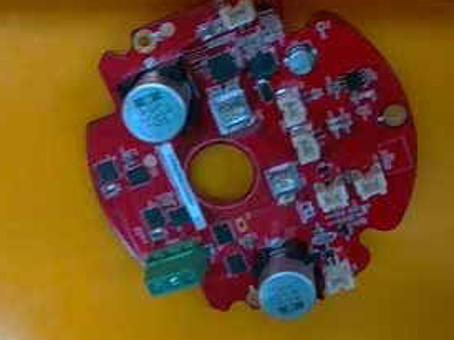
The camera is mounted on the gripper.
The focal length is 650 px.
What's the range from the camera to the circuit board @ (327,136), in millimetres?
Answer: 179
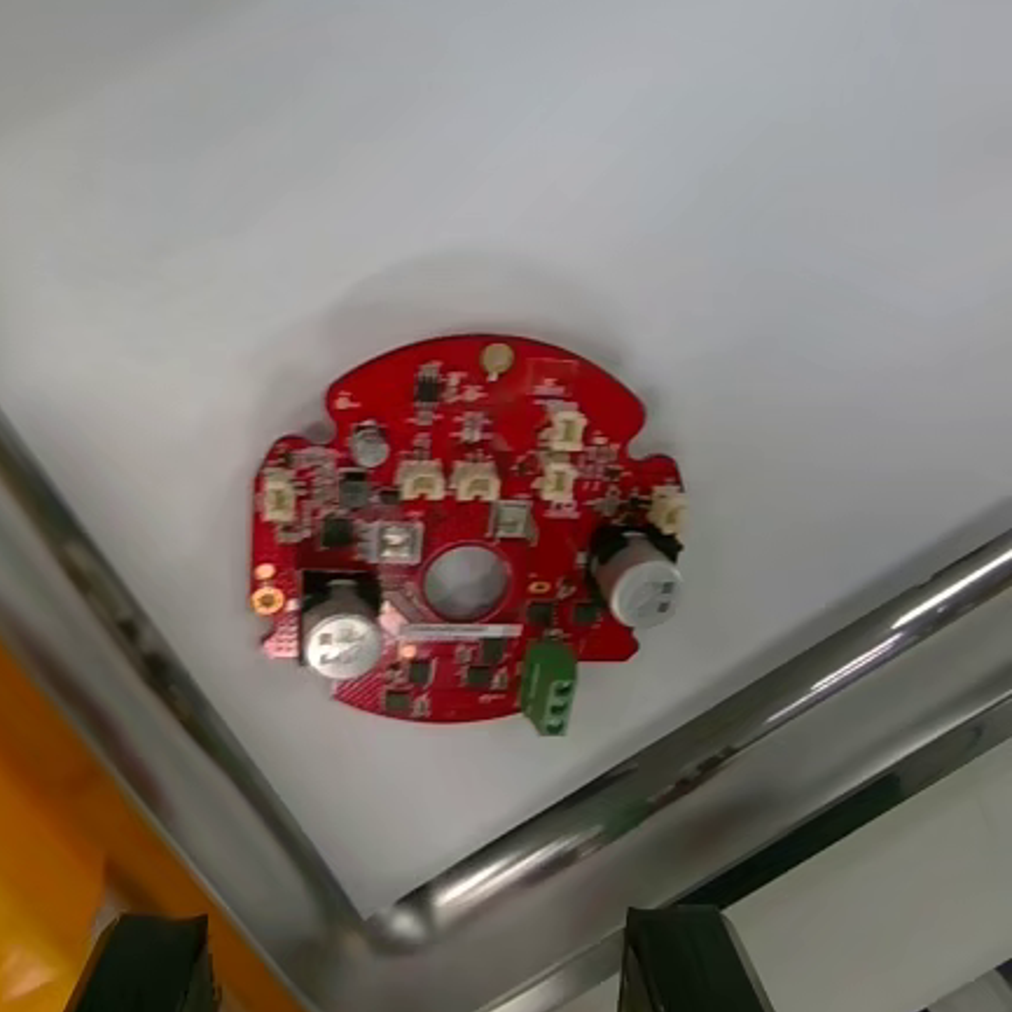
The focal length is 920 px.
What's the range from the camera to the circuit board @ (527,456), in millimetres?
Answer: 186
